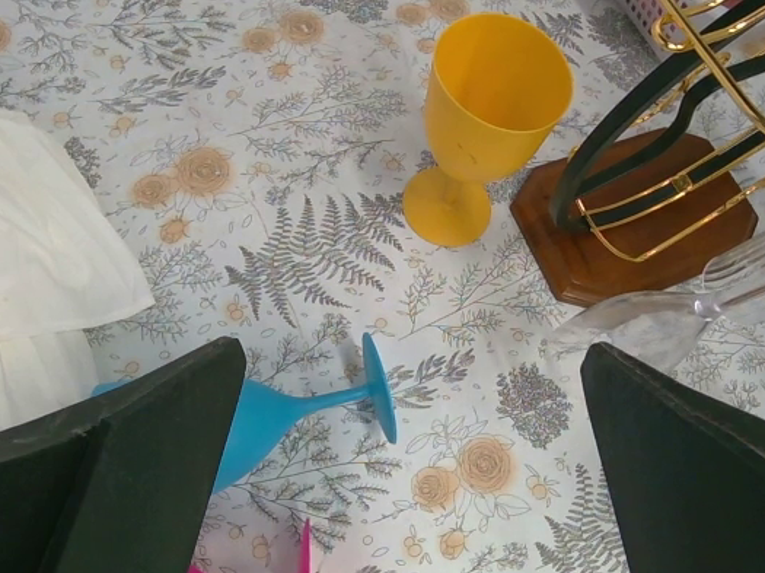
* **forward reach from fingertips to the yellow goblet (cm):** 25.4
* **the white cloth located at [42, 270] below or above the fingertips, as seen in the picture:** above
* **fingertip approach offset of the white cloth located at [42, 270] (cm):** 16.8
